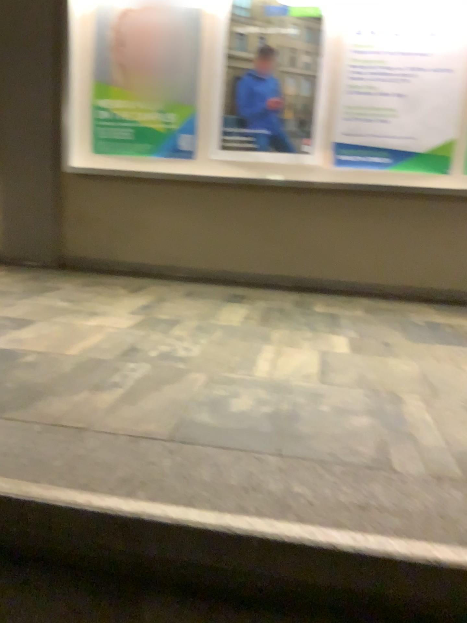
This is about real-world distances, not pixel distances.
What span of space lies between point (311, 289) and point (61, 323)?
83.8 inches

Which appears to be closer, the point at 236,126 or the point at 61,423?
the point at 61,423

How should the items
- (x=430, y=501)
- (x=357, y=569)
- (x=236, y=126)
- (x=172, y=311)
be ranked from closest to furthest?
(x=357, y=569) < (x=430, y=501) < (x=172, y=311) < (x=236, y=126)

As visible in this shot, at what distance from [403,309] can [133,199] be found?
2233 mm

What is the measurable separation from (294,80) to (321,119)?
343mm

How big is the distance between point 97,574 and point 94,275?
3179 millimetres

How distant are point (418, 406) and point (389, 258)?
2296 mm

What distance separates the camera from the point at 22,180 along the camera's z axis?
4.12 m

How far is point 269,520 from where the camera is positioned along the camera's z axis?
101 cm

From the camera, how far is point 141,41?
3.89m

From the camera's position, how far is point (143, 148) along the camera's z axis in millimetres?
4094

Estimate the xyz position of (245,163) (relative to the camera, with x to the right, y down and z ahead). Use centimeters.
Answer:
(10, -105, 386)

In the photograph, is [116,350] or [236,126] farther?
[236,126]

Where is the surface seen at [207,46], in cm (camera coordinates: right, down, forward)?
(-19, -190, 384)

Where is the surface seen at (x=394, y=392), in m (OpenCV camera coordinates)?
(0.58, 0.31, 1.87)

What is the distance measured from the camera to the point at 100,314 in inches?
106

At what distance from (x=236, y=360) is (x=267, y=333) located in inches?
20.6

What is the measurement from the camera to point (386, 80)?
3.64 metres

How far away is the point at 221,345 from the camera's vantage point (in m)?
2.29

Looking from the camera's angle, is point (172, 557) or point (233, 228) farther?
point (233, 228)

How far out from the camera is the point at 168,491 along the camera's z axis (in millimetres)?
1085

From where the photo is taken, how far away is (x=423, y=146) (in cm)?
367

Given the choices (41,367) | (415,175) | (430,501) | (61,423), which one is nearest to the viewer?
(430,501)
